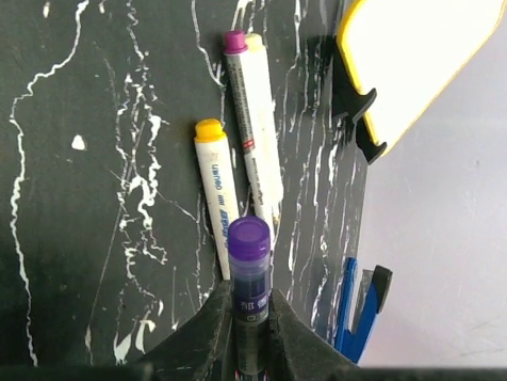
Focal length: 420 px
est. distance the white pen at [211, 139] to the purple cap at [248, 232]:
8 centimetres
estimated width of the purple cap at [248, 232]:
1 centimetre
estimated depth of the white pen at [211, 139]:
17 centimetres
